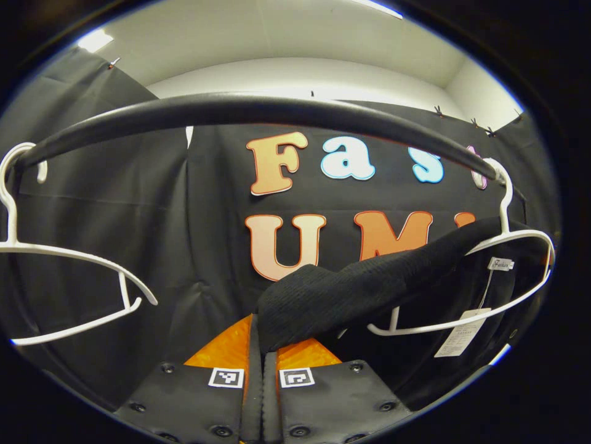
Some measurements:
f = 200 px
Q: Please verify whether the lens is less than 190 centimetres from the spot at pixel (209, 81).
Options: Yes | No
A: Yes
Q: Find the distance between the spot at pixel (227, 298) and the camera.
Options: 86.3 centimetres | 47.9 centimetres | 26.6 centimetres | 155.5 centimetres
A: 86.3 centimetres
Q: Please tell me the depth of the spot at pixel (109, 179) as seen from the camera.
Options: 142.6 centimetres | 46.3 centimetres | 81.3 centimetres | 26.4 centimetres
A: 46.3 centimetres
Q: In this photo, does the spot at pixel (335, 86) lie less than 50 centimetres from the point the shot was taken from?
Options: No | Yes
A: No
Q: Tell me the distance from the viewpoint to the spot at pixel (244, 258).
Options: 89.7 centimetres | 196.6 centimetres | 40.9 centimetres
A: 89.7 centimetres
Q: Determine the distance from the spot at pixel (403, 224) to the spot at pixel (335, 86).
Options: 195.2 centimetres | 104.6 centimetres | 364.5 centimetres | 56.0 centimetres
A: 104.6 centimetres
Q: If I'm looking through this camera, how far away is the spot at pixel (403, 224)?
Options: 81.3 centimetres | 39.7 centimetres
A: 81.3 centimetres
